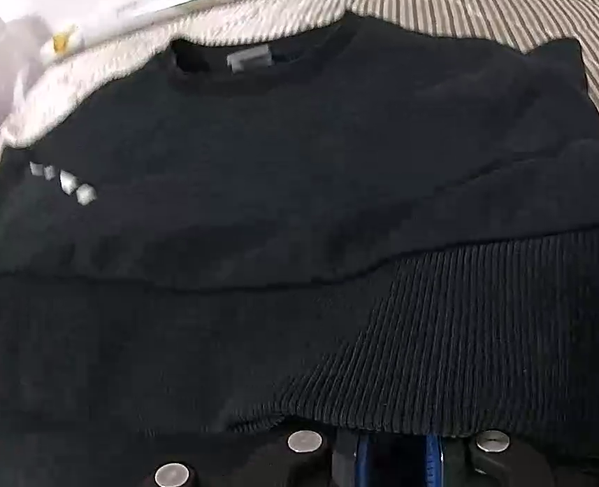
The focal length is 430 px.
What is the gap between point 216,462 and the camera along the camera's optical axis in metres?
0.141

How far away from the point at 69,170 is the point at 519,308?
1.063ft

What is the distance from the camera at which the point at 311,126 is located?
0.249 metres

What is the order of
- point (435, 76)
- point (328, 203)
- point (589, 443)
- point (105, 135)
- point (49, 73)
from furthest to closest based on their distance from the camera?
point (49, 73), point (105, 135), point (435, 76), point (328, 203), point (589, 443)

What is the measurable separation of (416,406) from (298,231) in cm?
11.2

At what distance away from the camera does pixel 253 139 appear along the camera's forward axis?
258 mm

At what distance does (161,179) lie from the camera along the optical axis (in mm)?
253

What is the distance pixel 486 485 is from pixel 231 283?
0.139 metres

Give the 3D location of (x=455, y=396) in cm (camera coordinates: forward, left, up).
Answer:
(9.2, -3.5, -3.6)

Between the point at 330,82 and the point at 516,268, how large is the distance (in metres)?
0.206

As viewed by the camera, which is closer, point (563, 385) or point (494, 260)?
point (563, 385)

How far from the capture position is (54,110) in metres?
0.466

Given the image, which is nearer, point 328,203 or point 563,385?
point 563,385

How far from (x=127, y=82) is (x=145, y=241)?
227mm

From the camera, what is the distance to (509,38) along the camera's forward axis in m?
0.295

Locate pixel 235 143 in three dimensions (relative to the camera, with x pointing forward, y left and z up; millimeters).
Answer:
(260, 41, 61)

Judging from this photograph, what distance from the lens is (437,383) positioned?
9.6 centimetres

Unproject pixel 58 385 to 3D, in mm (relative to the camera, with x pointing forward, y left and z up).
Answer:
(179, 121, -65)

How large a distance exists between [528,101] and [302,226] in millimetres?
144

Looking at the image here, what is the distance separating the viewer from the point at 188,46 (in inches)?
14.06

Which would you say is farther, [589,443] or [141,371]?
[141,371]

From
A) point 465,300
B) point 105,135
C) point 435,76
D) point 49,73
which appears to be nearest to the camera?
point 465,300

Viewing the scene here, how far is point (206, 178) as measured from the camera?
241 mm
